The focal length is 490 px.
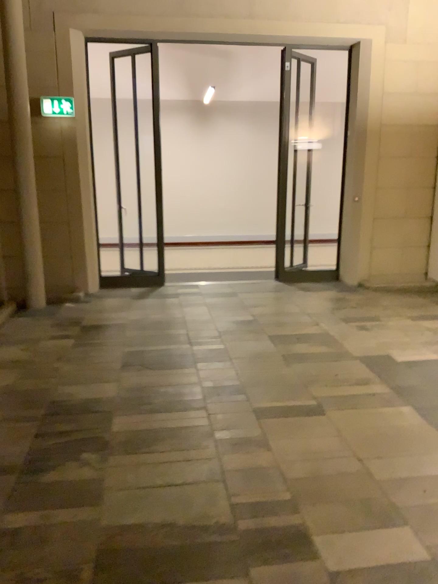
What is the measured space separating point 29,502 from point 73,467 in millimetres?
302

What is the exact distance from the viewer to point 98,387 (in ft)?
11.5

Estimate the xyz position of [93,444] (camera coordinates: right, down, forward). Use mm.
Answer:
(-708, 906, 2783)

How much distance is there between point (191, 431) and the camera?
2936 mm

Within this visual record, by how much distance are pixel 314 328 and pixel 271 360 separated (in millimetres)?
1012

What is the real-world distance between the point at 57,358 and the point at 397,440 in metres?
2.67

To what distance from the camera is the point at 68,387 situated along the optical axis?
350cm

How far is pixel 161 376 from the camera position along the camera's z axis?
371cm

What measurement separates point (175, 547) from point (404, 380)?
231 cm

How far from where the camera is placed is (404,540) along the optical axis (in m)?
2.08

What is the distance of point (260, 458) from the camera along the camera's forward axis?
266 centimetres

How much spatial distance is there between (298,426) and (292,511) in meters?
0.78

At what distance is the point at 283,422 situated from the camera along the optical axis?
305 centimetres

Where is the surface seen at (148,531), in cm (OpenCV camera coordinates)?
(-30, 106, 212)

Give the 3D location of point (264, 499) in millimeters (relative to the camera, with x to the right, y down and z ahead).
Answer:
(221, 1016, 2324)

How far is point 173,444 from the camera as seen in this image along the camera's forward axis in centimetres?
279

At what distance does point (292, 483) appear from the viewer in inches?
96.3

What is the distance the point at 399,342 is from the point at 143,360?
7.63ft
